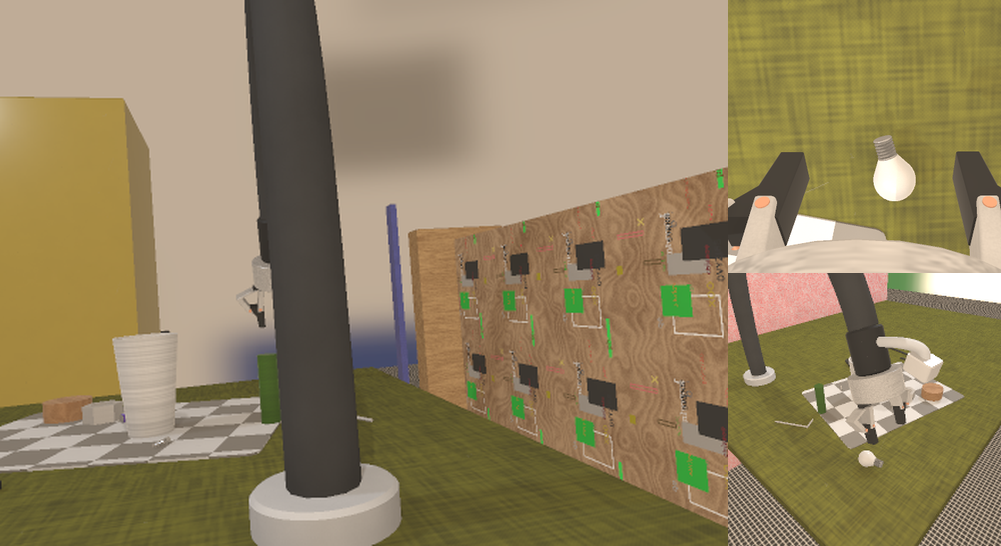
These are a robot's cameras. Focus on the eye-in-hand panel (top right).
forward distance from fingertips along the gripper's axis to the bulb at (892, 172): 5 cm
